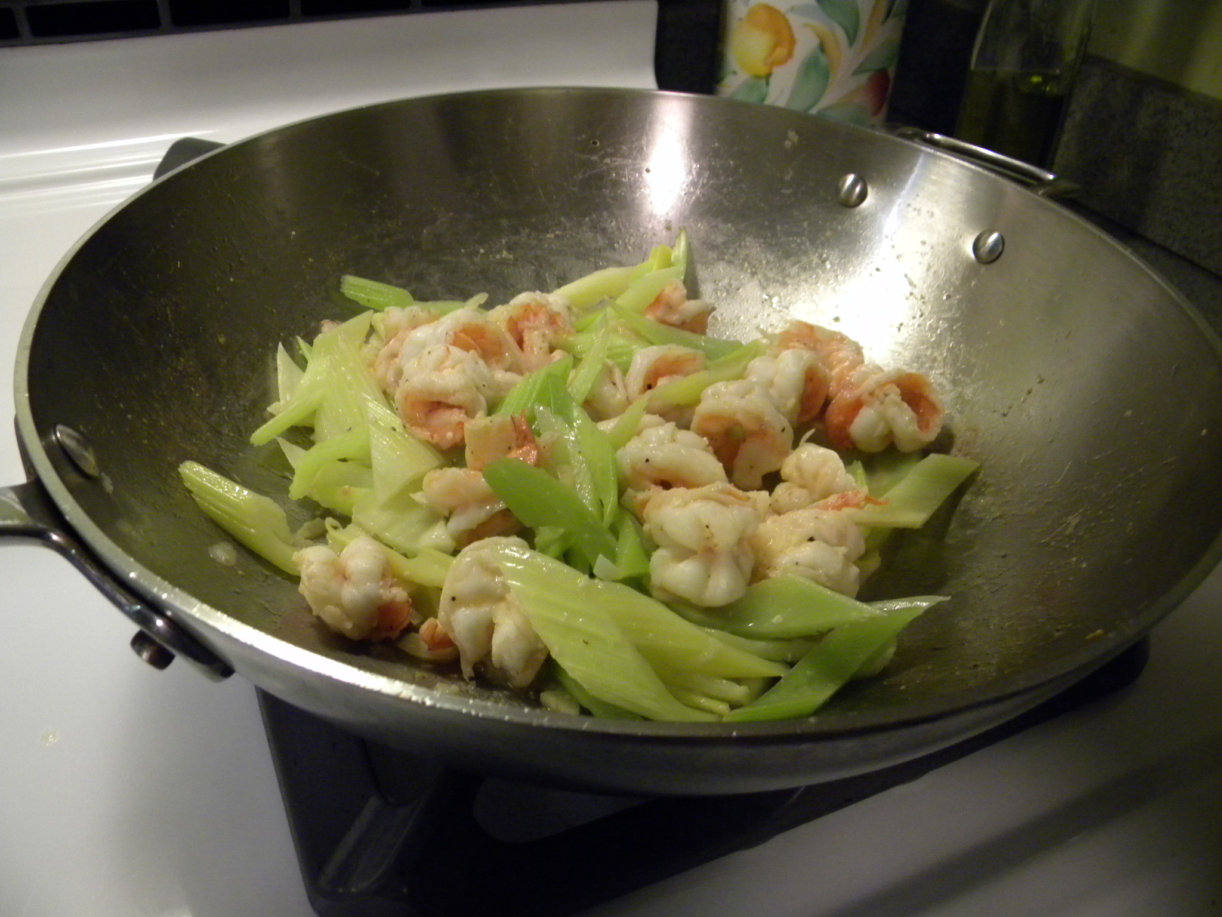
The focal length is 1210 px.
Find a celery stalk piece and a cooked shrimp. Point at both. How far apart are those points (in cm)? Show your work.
Celery stalk piece: at (587, 634), depth ≈ 28.1 cm
Cooked shrimp: at (489, 618), depth ≈ 29.2 cm
Offset across the image ≈ 2.4 cm
Depth offset = 29.2 - 28.1 = 1.1 cm
Straight-line distance = sqrt(offset across the image^2 + depth offset^2) = sqrt(2.4^2 + 1.1^2) = 2.6 cm
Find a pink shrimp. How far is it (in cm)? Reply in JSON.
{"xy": [883, 411], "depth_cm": 35.9}
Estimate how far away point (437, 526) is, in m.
0.330
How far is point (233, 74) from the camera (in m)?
0.479
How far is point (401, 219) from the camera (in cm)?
42.0
